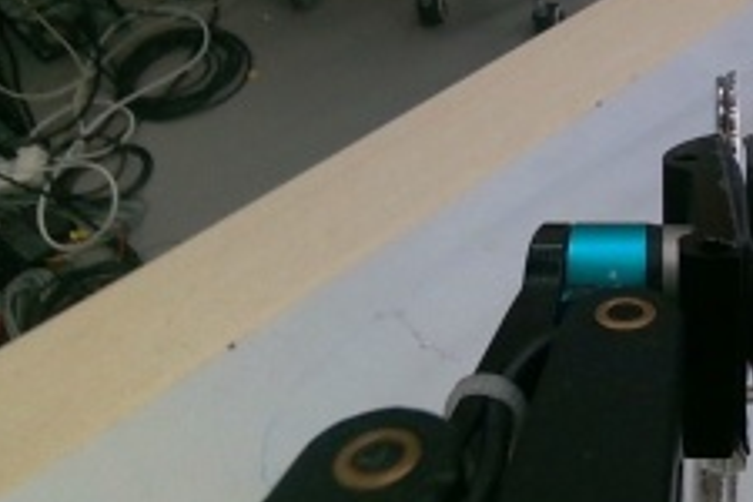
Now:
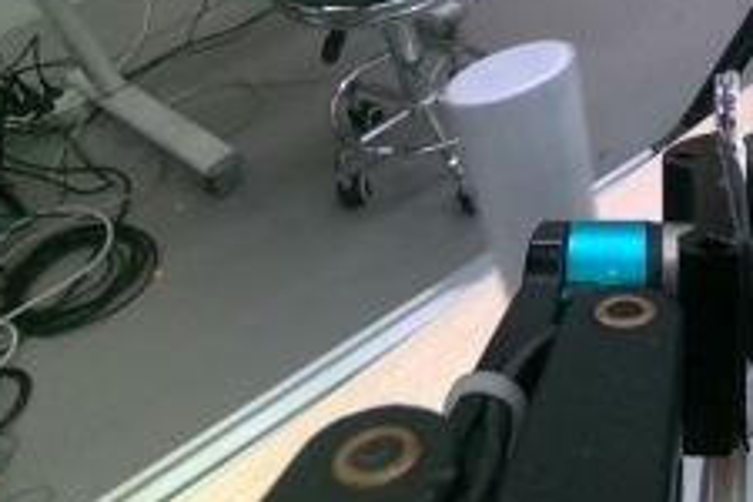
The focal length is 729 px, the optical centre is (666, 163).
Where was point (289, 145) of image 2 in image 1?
out of view
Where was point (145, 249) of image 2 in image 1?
[239, 52]
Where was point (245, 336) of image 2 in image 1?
[340, 130]
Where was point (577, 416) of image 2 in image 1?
on the gripper
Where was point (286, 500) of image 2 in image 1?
on the gripper
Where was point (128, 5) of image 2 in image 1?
out of view
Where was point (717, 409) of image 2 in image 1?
on the gripper
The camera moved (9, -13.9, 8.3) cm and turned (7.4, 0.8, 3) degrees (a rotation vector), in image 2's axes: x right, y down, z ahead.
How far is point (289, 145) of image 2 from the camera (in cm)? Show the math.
Same point in image 1: out of view, so can't triangulate
Depth by eye ≈ 142.0 cm
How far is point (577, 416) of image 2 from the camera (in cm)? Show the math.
Same point in image 1: it moves with the camera, so can't triangulate
Depth by eye ≈ 5.7 cm
